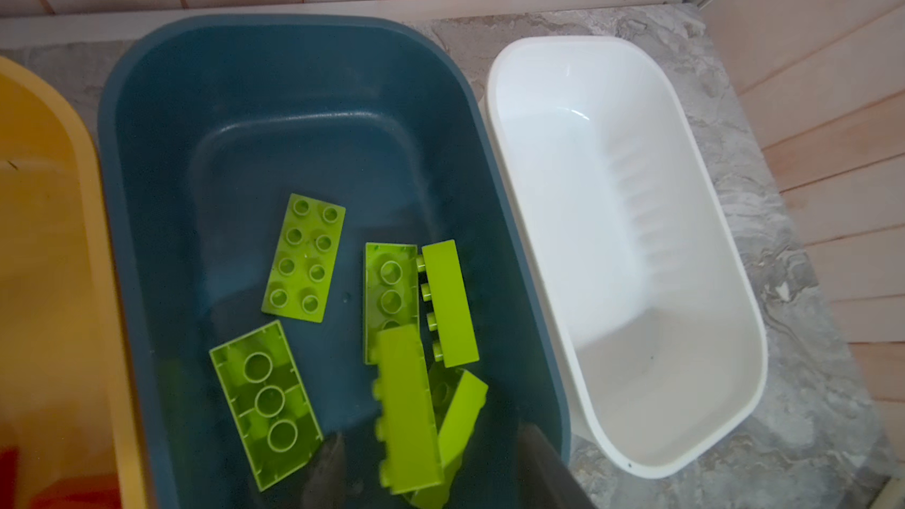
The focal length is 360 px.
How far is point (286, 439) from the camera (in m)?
0.166
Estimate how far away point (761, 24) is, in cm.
41.6
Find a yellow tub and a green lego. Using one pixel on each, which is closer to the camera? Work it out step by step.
Yellow tub: pixel (30, 382), depth ≈ 15.6 cm
Green lego: pixel (311, 230), depth ≈ 20.1 cm
Compare the depths: 15.6 < 20.1
Closer to the camera: yellow tub
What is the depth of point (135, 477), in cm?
11.4
